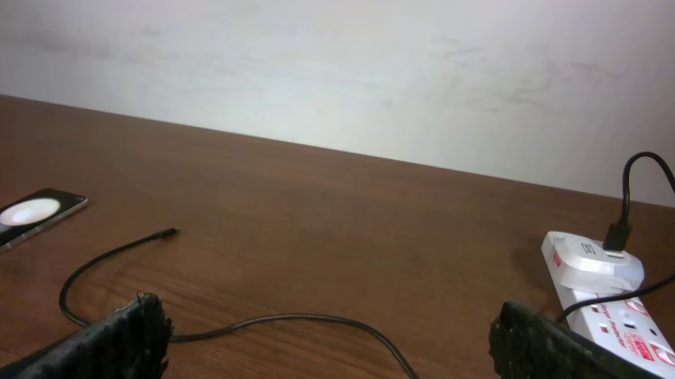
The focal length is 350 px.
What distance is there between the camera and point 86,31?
2.209ft

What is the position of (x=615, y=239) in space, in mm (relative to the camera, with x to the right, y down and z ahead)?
(257, 46, 321)

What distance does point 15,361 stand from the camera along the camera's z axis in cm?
25.5

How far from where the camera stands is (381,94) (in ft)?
1.914

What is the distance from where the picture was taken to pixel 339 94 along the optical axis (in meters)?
0.602

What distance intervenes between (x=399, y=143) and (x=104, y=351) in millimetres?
580

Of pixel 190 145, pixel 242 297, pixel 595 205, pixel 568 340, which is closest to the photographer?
pixel 568 340

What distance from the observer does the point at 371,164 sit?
61.1 cm

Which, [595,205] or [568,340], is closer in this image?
[568,340]

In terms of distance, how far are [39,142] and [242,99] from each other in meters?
0.356

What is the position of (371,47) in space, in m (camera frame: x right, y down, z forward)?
(0.055, -0.227, 0.553)

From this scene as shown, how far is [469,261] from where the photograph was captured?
0.397 metres

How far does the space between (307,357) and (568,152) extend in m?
0.514

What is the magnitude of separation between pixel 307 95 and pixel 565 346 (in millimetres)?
593

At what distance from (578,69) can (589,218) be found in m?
0.214

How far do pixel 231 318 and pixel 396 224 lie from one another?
0.236m

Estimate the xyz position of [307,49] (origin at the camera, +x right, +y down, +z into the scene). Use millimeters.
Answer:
(-51, -236, 582)

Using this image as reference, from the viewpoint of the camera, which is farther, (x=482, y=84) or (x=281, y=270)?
(x=482, y=84)

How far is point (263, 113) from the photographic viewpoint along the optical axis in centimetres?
65.7

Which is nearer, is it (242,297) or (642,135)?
(242,297)

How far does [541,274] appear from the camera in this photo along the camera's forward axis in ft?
1.264

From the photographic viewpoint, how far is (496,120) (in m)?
0.555

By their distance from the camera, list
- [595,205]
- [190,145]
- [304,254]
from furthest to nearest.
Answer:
[190,145], [595,205], [304,254]
